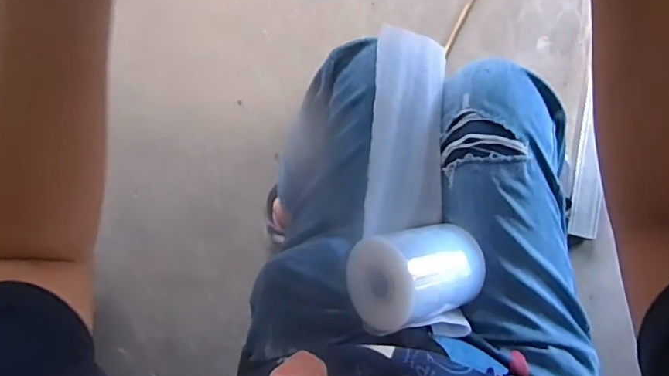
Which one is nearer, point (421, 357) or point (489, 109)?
point (421, 357)

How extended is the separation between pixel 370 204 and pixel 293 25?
598 mm

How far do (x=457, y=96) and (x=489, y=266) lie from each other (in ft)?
0.53

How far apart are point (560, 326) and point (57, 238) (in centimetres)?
40.9

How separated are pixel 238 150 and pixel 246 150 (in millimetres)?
14

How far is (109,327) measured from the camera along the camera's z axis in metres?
0.91

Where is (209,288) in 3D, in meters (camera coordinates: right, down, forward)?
(-0.218, 0.176, 0.909)

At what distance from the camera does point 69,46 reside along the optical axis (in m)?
0.26

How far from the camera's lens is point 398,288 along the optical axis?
16.22 inches

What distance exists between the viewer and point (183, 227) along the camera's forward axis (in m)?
0.93

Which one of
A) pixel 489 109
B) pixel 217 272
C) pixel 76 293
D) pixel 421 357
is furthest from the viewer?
pixel 217 272

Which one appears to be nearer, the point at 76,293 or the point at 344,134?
the point at 76,293

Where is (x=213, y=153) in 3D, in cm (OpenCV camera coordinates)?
(-21.8, -6.3, 94.3)

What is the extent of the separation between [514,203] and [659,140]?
0.22 metres

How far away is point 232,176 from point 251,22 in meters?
0.28

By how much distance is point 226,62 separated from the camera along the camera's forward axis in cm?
94.0

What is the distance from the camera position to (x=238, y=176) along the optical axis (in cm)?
94.6

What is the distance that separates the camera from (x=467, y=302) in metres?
0.47

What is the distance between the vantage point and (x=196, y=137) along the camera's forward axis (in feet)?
3.08

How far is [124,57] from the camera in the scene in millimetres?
919

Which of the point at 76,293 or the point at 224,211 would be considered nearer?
the point at 76,293

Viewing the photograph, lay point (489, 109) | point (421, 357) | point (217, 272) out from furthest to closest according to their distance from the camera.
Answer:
point (217, 272), point (489, 109), point (421, 357)

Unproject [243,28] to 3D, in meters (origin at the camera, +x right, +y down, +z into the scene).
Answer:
(-0.165, -0.291, 0.947)
